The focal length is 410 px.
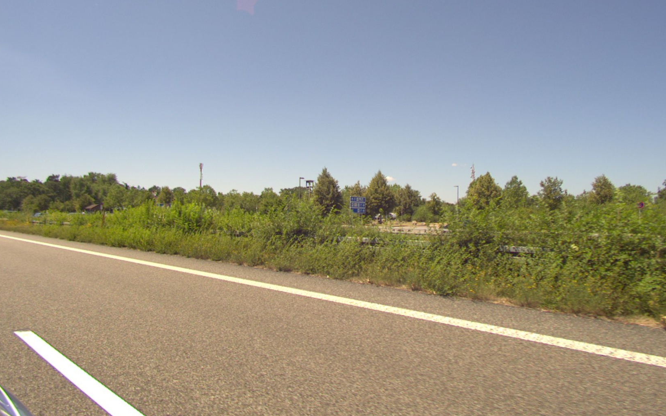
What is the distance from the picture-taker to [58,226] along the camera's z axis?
24.8m

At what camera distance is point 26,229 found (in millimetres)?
26408

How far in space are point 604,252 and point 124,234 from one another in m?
16.0

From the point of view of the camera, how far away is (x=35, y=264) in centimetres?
1138

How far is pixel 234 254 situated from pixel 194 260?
1.24 m

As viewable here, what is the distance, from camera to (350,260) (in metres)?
9.06

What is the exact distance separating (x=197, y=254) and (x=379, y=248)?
5857 millimetres

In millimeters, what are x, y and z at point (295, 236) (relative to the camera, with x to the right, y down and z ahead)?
(-1028, 746, 11196)

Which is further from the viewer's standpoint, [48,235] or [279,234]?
[48,235]

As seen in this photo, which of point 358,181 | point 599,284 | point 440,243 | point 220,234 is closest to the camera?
point 599,284

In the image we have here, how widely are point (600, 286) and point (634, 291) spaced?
607 mm

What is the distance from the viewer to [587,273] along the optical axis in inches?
246

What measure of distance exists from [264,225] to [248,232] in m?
0.67

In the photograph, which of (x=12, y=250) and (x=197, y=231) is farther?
(x=12, y=250)

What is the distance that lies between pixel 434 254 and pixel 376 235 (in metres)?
1.79

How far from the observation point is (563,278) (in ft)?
19.8

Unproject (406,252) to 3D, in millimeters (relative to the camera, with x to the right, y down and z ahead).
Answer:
(1547, 897, 8574)

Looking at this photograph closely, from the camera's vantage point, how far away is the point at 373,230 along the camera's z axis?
9.83m

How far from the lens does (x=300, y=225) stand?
36.3 ft

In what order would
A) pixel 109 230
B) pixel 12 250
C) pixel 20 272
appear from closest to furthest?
pixel 20 272
pixel 12 250
pixel 109 230

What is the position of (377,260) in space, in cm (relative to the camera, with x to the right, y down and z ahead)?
(103, 119, 946)

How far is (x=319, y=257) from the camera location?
932cm

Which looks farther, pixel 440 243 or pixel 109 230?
pixel 109 230
